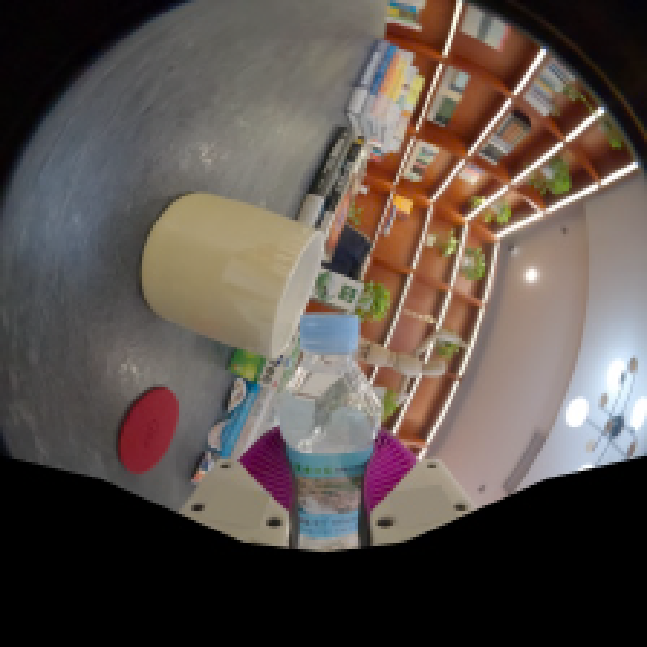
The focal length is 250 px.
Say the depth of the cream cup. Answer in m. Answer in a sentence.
The cream cup has a depth from the camera of 0.1 meters.
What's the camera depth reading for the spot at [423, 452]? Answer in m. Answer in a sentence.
Along the camera's viewing axis, the spot at [423, 452] is 2.3 meters out.
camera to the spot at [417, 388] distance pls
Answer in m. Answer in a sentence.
In camera coordinates, the spot at [417, 388] has a depth of 2.5 meters.
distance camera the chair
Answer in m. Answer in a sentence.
I don't see a chair.
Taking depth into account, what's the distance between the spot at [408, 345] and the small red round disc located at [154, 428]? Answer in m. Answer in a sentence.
The straight-line distance between the spot at [408, 345] and the small red round disc located at [154, 428] is 2.5 meters.
